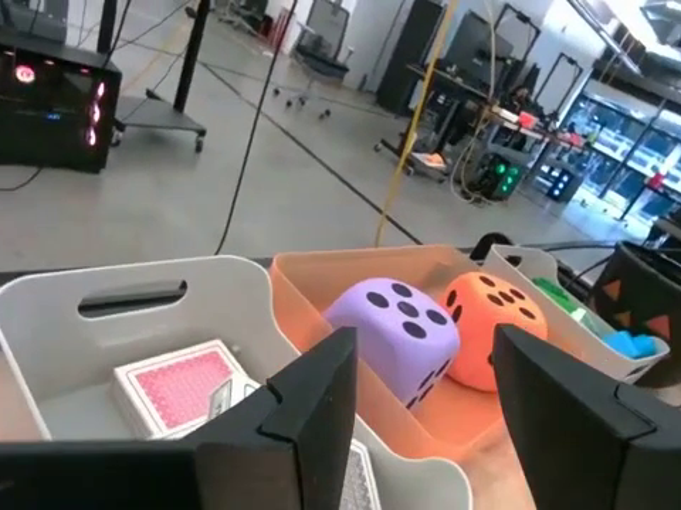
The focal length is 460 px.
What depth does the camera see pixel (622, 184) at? 471.3 cm
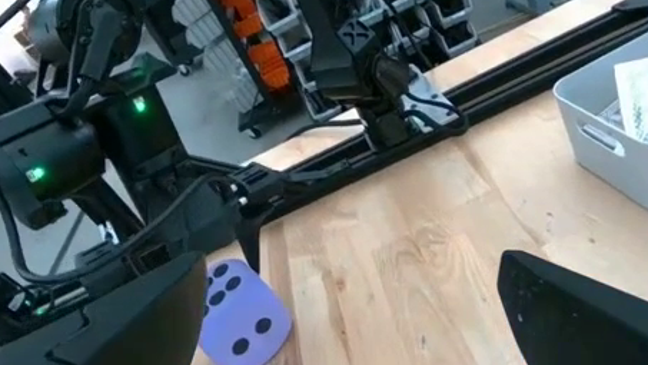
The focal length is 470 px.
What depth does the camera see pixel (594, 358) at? 7.7 cm
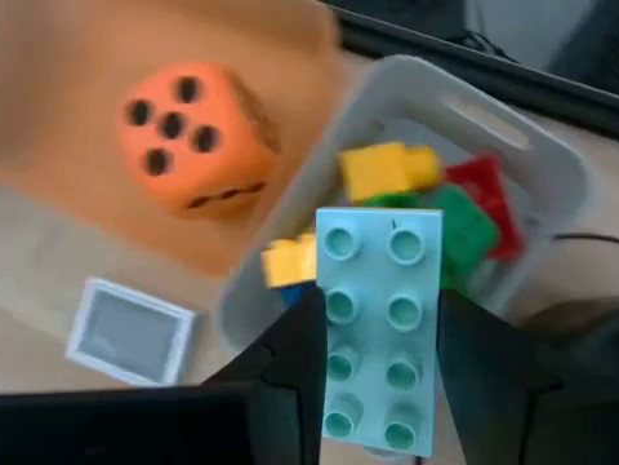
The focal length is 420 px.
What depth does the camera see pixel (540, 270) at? 27.1 cm
